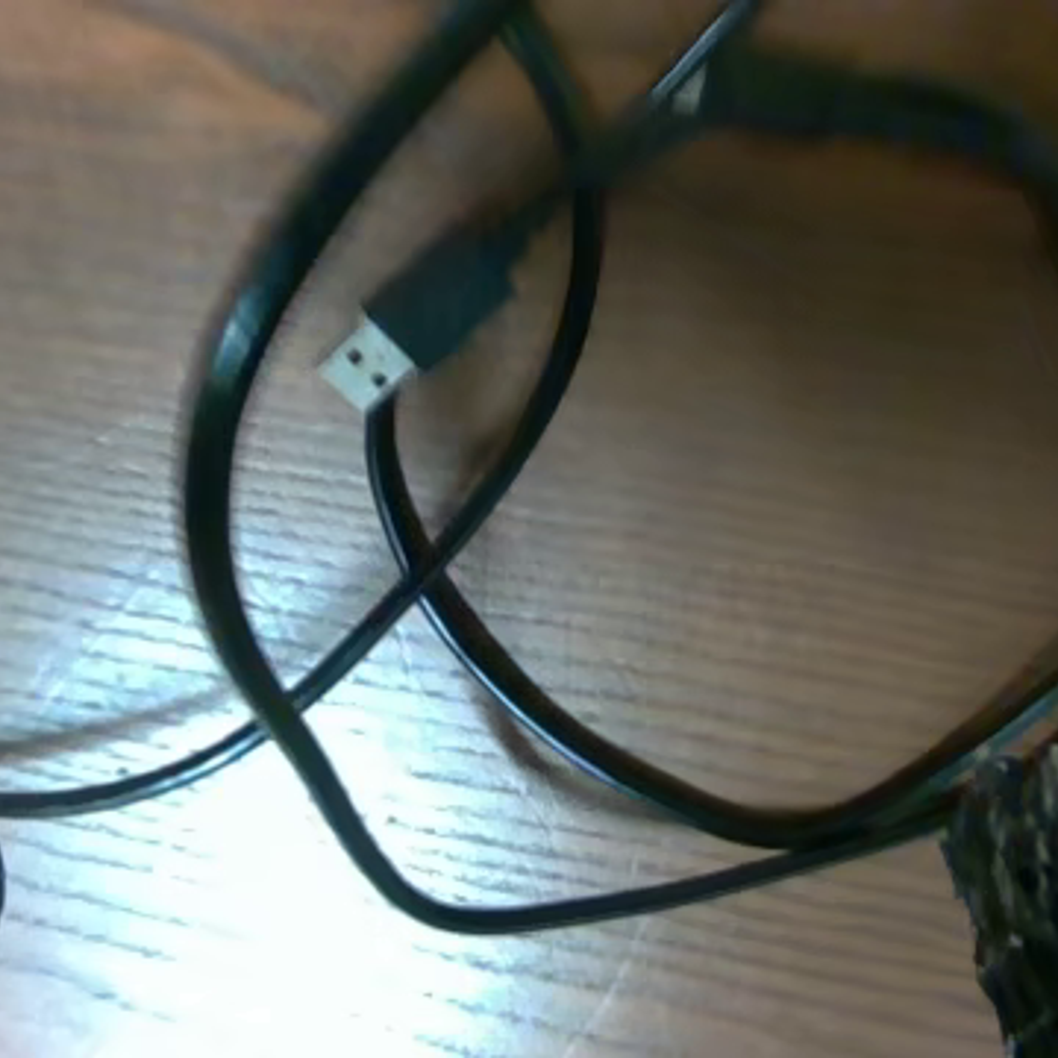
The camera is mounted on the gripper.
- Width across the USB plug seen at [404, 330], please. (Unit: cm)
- 1.6 centimeters
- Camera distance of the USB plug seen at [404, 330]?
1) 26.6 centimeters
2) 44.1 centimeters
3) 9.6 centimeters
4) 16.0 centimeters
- 4)
